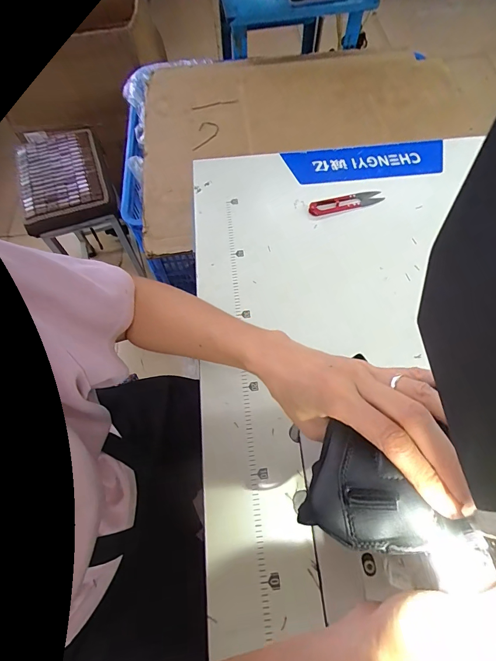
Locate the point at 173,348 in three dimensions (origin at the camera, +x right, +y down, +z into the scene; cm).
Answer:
(-7.9, 2.0, 37.6)

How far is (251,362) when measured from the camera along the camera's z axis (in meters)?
0.311

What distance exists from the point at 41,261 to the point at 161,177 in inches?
22.45

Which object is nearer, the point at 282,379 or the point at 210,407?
the point at 282,379

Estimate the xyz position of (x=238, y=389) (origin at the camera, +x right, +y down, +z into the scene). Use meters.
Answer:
(-0.011, 0.073, 0.435)

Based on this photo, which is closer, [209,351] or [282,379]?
[282,379]

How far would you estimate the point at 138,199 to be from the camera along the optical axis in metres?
0.843

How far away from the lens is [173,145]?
2.607 ft

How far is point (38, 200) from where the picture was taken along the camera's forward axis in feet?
2.901

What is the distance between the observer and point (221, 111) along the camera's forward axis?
0.869 metres

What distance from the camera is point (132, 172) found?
2.676 feet

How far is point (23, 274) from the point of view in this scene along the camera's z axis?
23.4 cm

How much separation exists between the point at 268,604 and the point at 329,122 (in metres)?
1.052

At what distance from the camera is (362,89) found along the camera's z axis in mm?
919

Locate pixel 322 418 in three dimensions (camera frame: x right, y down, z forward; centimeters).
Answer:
(5.7, 6.8, 27.0)

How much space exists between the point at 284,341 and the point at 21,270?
20.5cm

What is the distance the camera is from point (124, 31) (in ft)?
2.986

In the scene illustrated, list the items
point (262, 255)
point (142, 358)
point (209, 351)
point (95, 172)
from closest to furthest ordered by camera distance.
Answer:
point (209, 351) < point (262, 255) < point (95, 172) < point (142, 358)

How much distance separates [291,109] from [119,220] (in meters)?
0.533

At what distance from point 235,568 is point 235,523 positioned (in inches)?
1.56

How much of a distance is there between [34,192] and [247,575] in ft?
3.169

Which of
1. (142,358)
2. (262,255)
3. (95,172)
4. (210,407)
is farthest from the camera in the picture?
(142,358)
